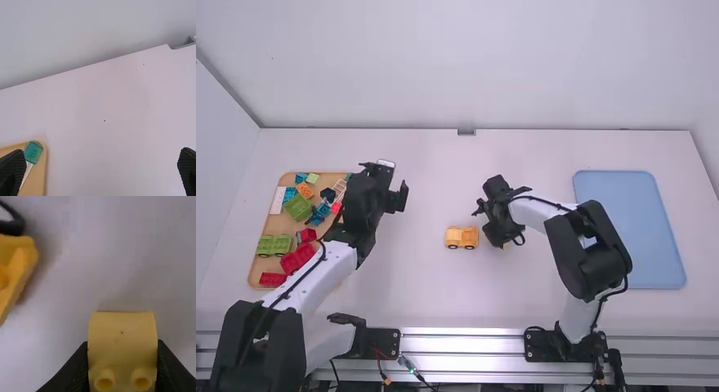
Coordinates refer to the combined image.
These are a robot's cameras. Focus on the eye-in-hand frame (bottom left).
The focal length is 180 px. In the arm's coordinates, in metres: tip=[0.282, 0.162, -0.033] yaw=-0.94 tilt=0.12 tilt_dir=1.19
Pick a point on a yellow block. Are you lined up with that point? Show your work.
Yellow block: pixel (122, 338)
Spot straight below the gripper: (121, 350)
Offset right in the picture ≈ 0.002 m
Offset up in the picture ≈ 0.016 m
Picture right, in the arm's axes = (cos(yaw), sin(yaw)) = (cos(-0.94), sin(-0.94)) = (0.590, -0.808)
Picture up, in the arm's axes = (-sin(yaw), cos(yaw)) = (0.808, 0.590)
Move = offset right · picture right + offset up · picture up = 0.002 · (0.590, -0.808) + 0.016 · (0.808, 0.590) = (0.014, 0.008) m
Target = tip + move = (0.282, 0.162) + (0.014, 0.008) = (0.296, 0.170) m
Distance to move = √(0.014² + 0.008²) = 0.016 m
Lined up (within 0.02 m)? 0.016 < 0.02, so yes
